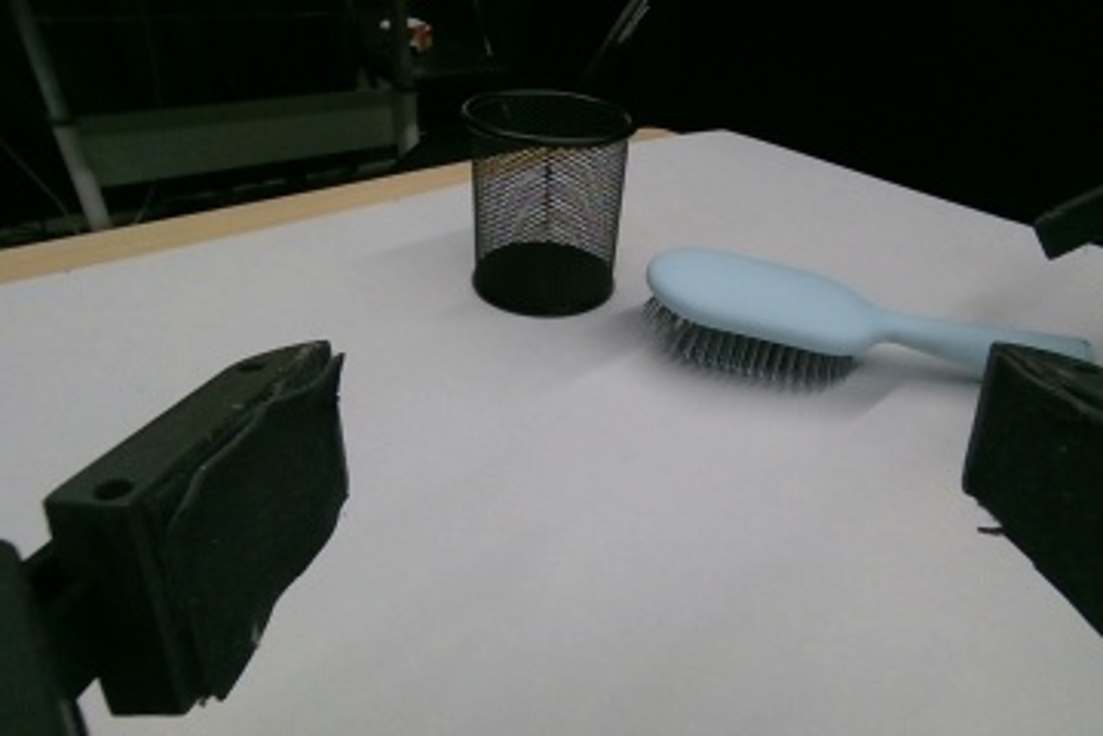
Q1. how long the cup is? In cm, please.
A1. 12.5

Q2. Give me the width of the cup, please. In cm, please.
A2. 7.6

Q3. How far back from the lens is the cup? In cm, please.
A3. 32.5

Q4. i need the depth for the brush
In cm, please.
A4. 31.9

